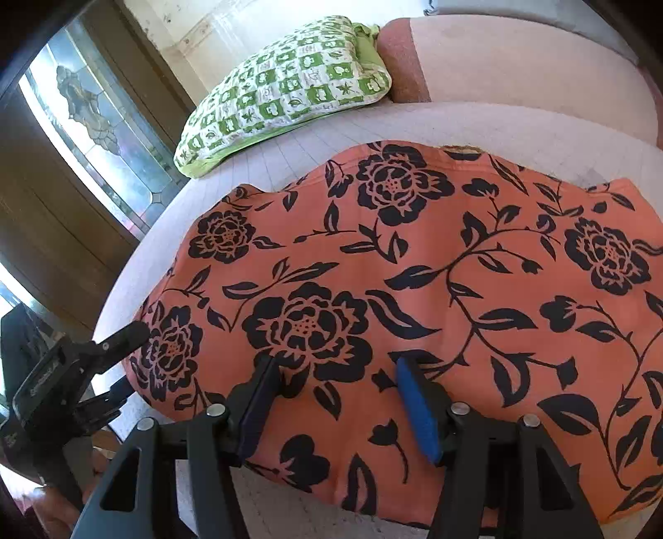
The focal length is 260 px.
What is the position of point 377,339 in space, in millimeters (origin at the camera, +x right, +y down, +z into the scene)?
(20, 24, 121)

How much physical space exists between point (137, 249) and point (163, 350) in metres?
0.49

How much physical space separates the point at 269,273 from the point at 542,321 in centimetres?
16.7

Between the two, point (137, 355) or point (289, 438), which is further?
point (137, 355)

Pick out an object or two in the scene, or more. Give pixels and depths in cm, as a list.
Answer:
- garment (414, 269): 13.5 cm
- green checked pillow (285, 95): 35.6 cm

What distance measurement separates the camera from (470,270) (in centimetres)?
12.6

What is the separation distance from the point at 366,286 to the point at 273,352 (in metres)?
0.06

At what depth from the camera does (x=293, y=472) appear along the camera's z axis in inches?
3.38

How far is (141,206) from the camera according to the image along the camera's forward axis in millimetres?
714

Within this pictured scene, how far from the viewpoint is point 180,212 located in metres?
0.44

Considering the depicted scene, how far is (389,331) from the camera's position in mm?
122

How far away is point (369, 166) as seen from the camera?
18.5 cm

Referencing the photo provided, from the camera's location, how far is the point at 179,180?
0.84 meters

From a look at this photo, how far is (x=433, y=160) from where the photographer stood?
16.9 cm

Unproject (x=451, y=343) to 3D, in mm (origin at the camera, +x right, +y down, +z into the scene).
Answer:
(54, 25, 109)

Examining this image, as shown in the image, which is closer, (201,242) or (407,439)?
(407,439)

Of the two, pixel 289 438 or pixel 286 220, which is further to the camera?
pixel 286 220

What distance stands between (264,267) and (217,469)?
5.57 inches
